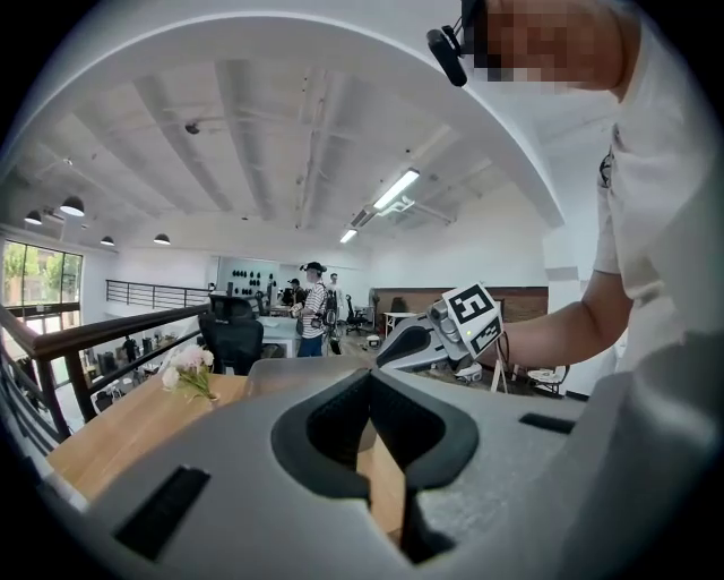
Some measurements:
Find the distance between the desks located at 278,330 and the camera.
1.71 meters
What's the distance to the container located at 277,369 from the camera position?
0.52 meters
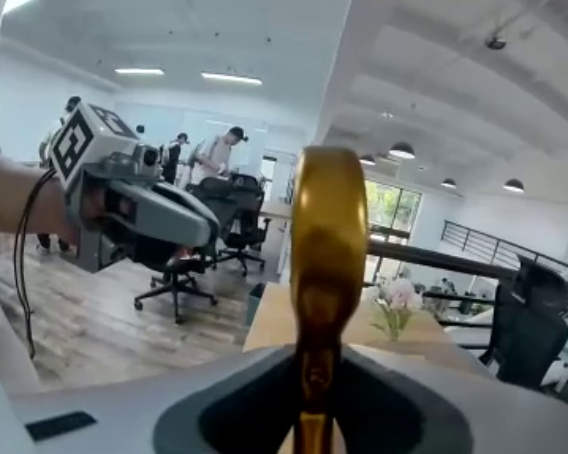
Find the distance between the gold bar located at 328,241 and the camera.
0.08 meters
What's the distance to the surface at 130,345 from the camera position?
1.41 meters
